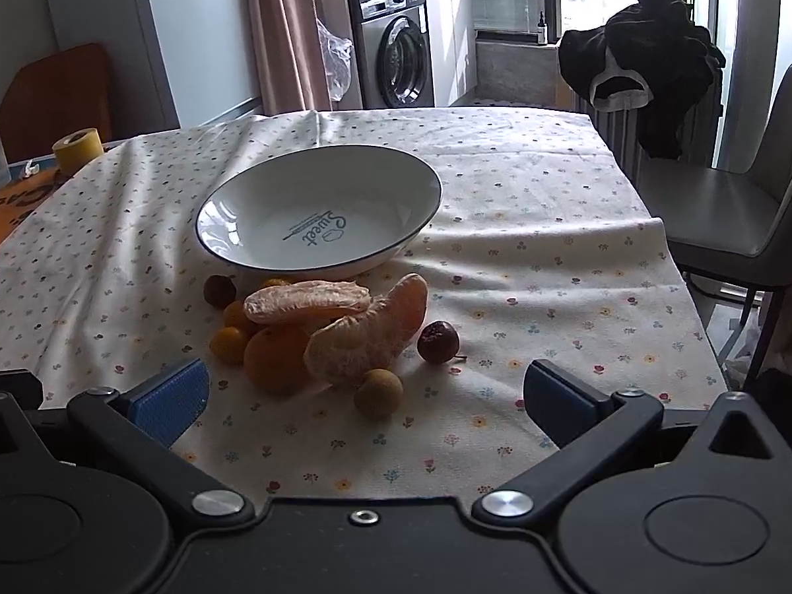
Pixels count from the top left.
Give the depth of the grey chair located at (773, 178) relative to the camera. ~88.5 centimetres
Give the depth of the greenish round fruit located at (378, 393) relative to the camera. ~25.4 centimetres
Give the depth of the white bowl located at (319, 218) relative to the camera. ~44.0 centimetres
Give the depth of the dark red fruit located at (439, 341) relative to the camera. ~28.0 centimetres
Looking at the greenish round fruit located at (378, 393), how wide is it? ~2.4 centimetres
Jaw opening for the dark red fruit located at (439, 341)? ~2.5 centimetres
